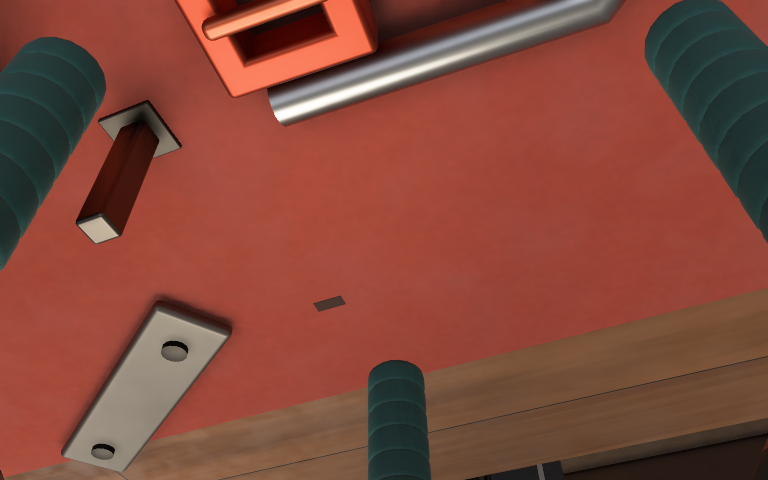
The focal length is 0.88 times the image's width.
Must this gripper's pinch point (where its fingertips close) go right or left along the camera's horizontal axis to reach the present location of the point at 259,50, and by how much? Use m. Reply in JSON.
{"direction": "left", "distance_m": 0.050}

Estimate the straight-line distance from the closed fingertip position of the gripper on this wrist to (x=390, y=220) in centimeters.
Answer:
23.0

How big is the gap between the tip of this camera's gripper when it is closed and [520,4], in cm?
16.7

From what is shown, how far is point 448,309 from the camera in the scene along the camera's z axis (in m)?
0.409

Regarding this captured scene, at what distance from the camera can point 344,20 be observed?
25.8cm

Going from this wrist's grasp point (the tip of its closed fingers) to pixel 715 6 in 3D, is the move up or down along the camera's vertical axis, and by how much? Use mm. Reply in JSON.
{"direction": "up", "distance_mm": 25}

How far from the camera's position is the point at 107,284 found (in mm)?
390

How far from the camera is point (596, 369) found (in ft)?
1.523

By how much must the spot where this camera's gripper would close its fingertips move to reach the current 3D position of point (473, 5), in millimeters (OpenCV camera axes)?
(37, -88, 150)

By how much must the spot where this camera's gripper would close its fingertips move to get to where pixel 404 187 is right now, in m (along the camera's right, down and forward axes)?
(0.011, -0.017, 0.215)

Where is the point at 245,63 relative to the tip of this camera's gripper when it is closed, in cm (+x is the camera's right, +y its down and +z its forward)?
(-5.5, -6.1, 14.1)

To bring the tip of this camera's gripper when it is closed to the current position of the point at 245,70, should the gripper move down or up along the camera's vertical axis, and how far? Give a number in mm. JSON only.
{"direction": "up", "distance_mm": 59}

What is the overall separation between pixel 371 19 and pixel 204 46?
67 mm

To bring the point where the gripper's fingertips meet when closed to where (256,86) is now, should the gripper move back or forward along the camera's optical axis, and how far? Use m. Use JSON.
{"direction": "forward", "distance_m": 0.147}

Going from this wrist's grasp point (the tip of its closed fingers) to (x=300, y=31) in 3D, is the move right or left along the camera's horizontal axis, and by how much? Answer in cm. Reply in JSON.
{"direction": "left", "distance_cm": 3.3}

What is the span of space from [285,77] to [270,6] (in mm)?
34

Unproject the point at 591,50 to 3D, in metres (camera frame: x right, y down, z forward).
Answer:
(0.090, -0.083, 0.294)

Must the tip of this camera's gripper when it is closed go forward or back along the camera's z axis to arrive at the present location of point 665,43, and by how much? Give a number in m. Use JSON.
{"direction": "back", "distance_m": 0.029}

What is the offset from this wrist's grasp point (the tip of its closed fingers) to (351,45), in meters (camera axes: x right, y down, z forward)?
(-0.012, -0.067, 0.136)

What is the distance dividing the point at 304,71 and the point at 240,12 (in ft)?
0.117
